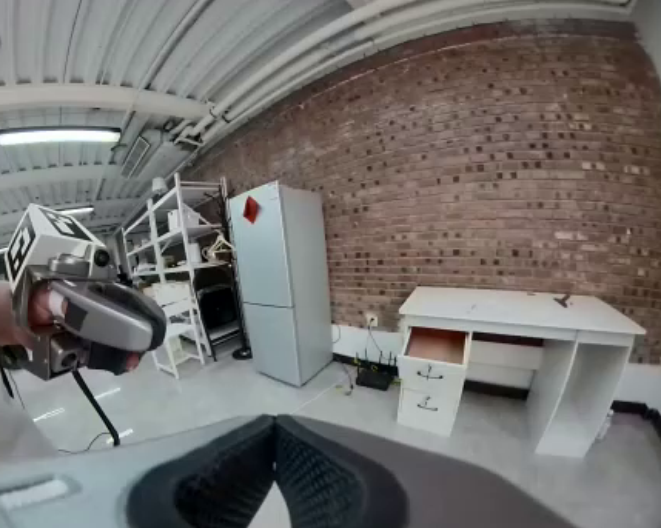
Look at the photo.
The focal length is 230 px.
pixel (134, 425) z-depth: 1.03 m
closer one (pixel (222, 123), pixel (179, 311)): Pixel (179, 311)
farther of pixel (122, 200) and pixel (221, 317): Pixel (122, 200)
